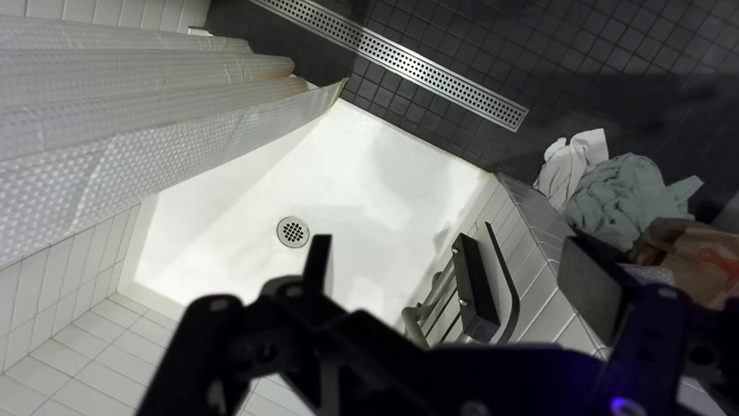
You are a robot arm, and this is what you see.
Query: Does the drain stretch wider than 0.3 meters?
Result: no
